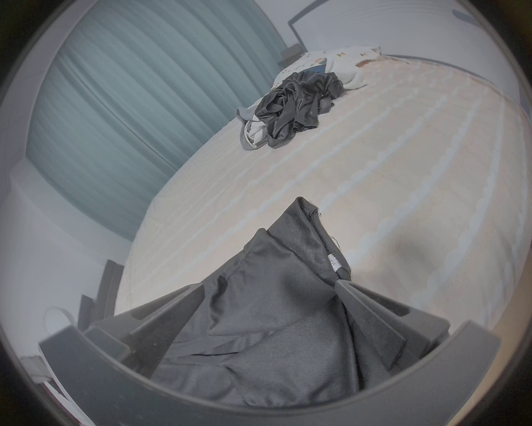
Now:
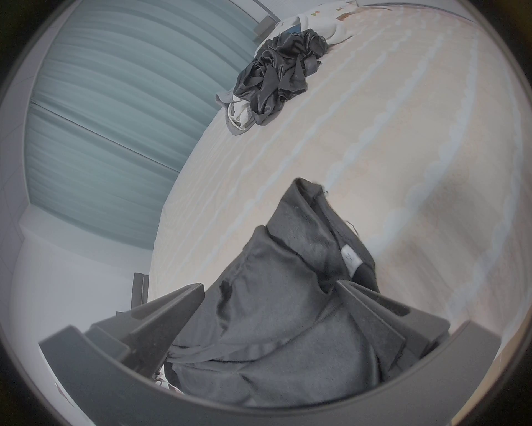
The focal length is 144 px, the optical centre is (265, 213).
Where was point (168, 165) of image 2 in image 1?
[168, 160]
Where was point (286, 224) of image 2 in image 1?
[286, 229]
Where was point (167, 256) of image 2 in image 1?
[152, 249]
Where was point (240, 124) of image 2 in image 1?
[253, 141]
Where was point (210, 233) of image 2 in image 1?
[207, 232]
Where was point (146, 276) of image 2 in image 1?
[119, 265]
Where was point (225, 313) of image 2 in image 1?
[218, 306]
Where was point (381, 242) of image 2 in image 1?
[357, 255]
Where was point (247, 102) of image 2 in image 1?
[264, 125]
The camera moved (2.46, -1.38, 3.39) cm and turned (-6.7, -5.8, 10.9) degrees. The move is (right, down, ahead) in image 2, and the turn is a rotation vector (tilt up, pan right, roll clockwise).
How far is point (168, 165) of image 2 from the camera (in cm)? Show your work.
In image 1: (168, 160)
Lens distortion: too large to triangulate
Depth by eye ≈ 134.9 cm
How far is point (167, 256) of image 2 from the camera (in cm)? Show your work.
In image 1: (152, 249)
Lens distortion: too large to triangulate
Depth by eye ≈ 52.7 cm
